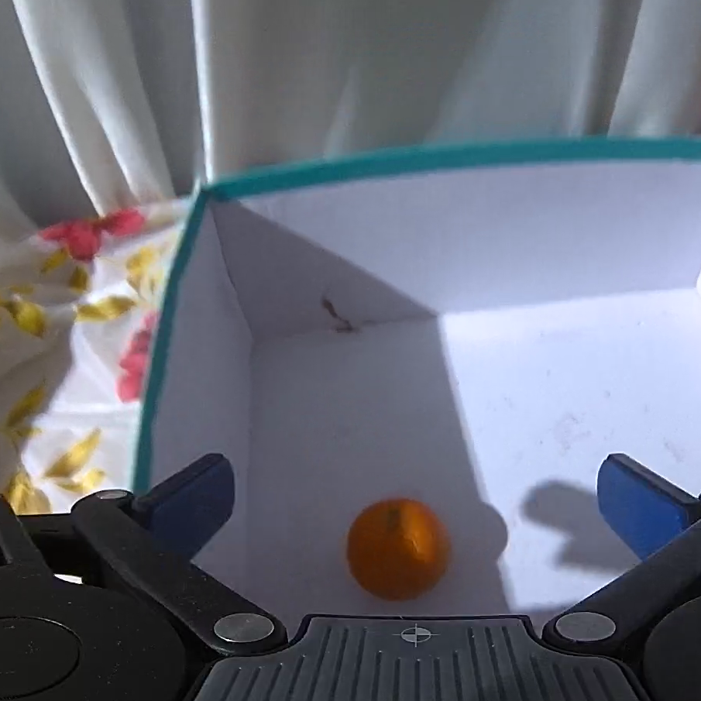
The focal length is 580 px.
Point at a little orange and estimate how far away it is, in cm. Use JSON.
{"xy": [397, 546], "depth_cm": 20.8}
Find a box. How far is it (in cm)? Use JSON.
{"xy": [566, 153], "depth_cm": 26.7}
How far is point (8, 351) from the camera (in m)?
0.305
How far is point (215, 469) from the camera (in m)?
0.122
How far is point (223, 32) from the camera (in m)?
0.323
